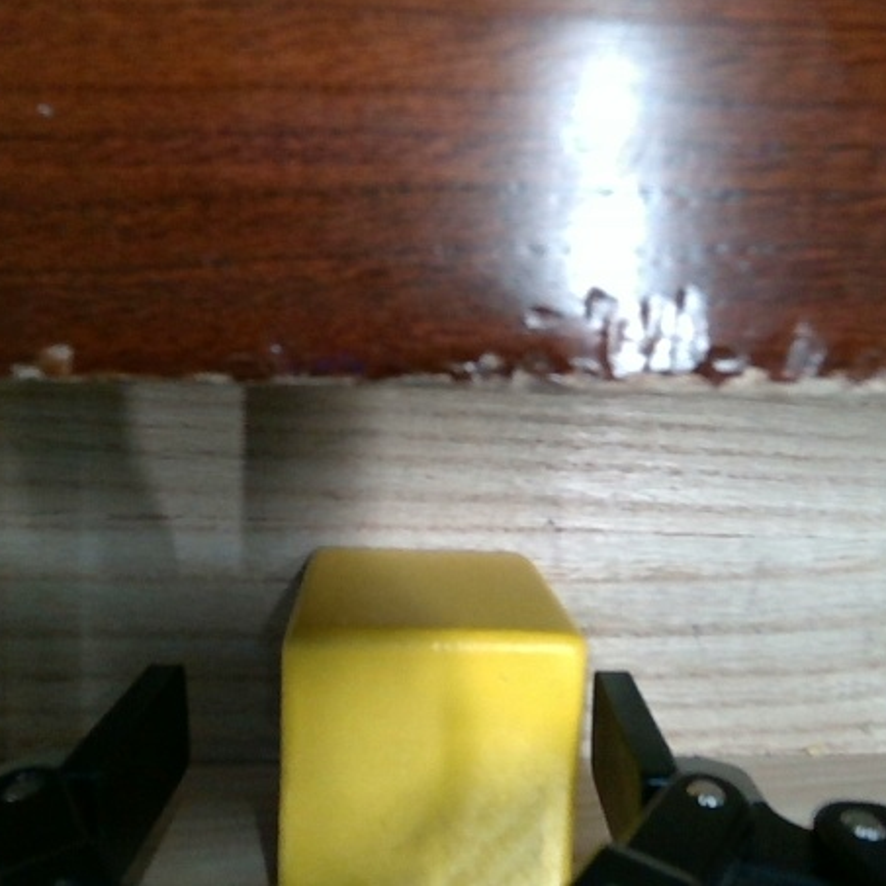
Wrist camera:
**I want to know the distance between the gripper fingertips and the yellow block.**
That's about 1.8 inches.

